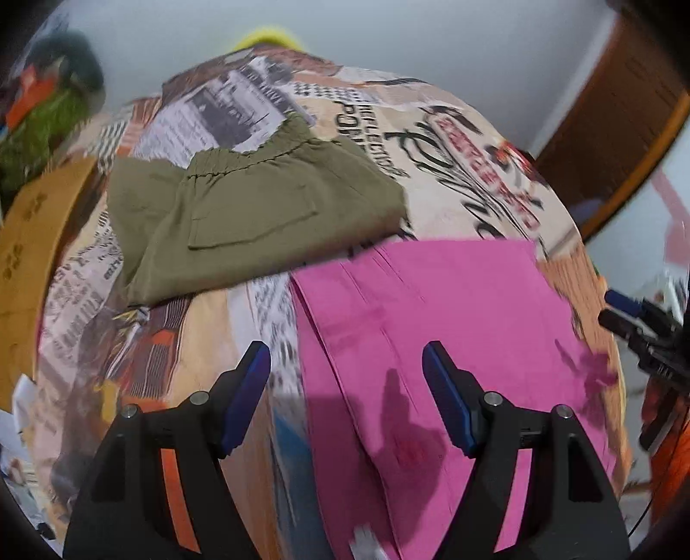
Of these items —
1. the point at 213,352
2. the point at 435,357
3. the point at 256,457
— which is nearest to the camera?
the point at 435,357

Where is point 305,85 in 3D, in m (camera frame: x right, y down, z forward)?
(-0.070, -0.333, 0.367)

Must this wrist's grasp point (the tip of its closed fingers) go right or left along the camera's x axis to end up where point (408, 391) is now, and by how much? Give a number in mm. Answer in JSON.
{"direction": "right", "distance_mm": 40}

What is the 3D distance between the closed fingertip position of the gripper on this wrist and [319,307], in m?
0.06

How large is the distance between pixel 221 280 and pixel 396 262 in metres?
0.15

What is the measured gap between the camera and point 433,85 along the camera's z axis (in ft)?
1.46

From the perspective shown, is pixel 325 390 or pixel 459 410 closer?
pixel 459 410

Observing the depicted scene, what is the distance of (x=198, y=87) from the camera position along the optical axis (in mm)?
334

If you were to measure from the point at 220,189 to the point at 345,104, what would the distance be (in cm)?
27.8

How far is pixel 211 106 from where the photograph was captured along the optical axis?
335 millimetres

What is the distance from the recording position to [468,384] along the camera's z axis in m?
0.08

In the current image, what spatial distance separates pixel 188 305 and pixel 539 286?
38.0cm

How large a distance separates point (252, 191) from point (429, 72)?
1.46 m

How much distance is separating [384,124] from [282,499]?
18.97 inches

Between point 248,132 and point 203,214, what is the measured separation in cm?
20.5

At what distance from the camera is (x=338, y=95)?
383mm

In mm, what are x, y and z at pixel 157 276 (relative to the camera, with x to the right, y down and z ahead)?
(-169, -1, 193)

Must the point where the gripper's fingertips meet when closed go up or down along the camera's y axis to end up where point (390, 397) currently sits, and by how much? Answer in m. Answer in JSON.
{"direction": "down", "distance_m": 0.040}

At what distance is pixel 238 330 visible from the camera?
0.19 meters

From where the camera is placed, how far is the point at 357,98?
1.300 feet

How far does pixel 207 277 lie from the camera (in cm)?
19.6

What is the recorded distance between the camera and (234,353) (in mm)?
179

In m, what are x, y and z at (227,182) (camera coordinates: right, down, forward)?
(-0.126, -0.101, 0.246)

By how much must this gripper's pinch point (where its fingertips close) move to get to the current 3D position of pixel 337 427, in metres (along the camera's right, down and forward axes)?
(-0.005, 0.054, 0.009)

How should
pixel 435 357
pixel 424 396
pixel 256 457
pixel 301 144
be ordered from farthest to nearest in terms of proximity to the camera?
pixel 301 144 > pixel 424 396 > pixel 256 457 > pixel 435 357

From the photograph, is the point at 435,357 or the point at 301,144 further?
the point at 301,144

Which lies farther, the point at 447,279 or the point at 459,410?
the point at 447,279
